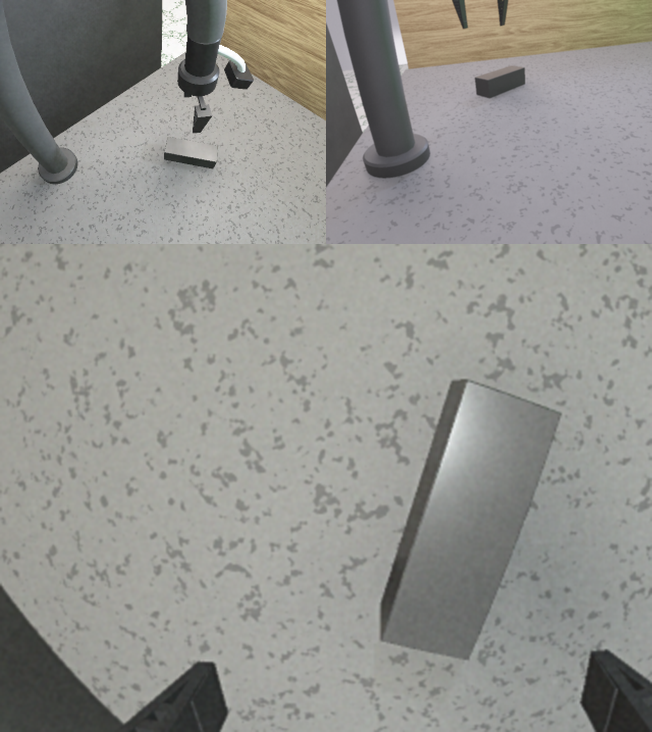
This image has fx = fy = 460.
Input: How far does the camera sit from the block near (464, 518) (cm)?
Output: 19.5
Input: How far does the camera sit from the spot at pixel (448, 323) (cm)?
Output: 21.9
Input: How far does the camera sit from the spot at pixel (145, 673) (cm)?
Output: 28.7
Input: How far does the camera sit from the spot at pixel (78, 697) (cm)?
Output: 49.9
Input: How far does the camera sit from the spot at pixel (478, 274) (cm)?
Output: 21.1
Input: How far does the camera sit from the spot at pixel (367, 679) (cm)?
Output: 26.7
